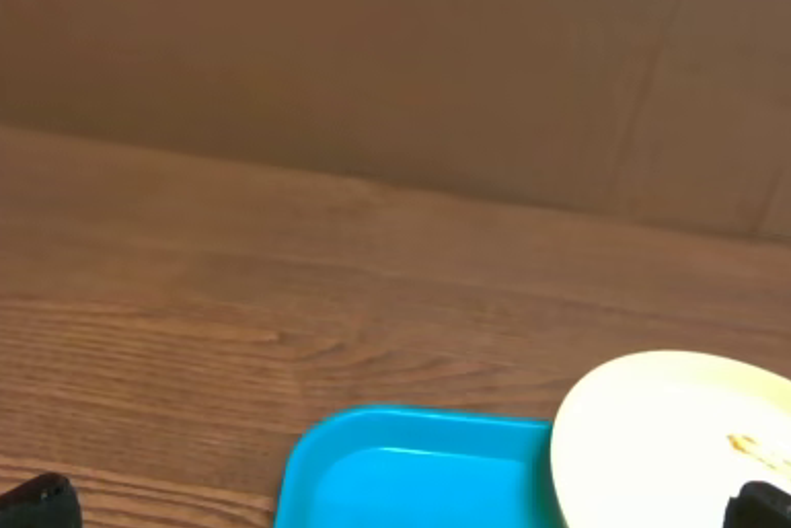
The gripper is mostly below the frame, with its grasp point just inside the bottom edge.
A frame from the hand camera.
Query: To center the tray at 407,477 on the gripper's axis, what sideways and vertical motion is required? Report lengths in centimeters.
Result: The gripper should go 0.2 centimeters right and 15.2 centimeters down.
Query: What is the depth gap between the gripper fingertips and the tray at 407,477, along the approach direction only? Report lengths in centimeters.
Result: Roughly 17.0 centimeters ahead of the tips.
